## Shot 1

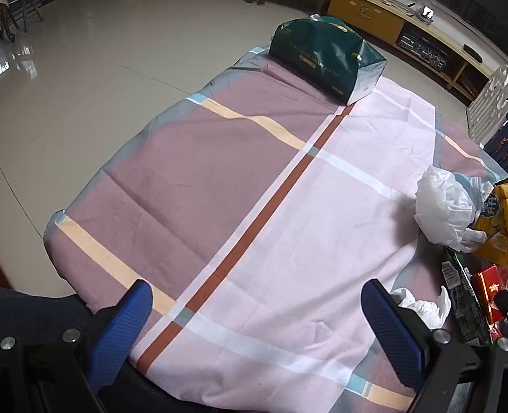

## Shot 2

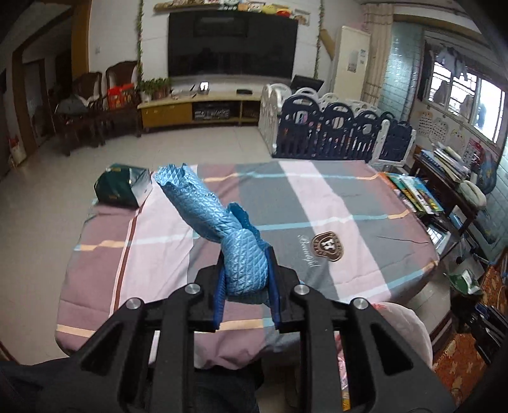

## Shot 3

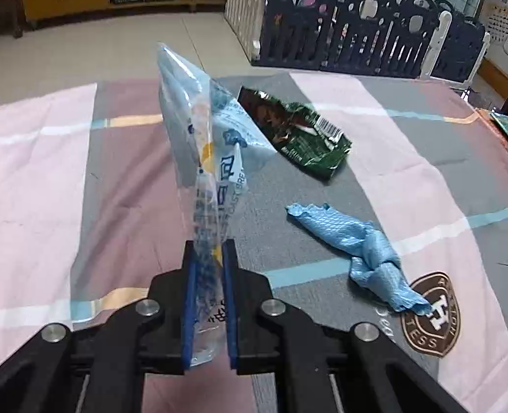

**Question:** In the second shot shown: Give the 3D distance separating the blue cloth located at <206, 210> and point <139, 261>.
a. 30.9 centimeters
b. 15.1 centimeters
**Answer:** a.

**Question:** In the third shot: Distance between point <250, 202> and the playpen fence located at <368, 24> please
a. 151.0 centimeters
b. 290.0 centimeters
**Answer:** a.

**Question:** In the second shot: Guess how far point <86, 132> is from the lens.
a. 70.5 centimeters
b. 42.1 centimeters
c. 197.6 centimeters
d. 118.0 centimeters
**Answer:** c.

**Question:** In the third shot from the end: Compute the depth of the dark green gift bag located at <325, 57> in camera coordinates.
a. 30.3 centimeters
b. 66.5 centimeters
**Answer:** a.

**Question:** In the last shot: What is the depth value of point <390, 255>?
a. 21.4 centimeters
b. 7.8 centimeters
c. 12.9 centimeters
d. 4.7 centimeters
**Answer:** a.

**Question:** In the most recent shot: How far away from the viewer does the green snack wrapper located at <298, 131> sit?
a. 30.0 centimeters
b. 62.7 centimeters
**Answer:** a.

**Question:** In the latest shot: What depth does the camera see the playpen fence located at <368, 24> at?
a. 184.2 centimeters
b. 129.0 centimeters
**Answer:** b.

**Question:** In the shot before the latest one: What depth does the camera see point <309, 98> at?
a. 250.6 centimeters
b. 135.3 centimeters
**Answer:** b.

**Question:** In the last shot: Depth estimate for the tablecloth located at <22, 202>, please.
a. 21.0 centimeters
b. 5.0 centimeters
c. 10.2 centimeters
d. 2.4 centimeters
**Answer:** a.

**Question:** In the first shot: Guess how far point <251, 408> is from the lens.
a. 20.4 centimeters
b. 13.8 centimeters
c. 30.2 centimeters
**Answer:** b.

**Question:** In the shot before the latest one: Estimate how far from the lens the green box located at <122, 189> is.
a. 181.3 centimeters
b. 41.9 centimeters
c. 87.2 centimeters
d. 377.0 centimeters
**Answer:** b.

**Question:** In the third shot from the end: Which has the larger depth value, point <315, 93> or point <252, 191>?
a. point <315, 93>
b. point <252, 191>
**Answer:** a.

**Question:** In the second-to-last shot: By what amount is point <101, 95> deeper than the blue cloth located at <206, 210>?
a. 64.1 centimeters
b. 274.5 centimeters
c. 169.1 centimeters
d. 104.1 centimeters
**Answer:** c.

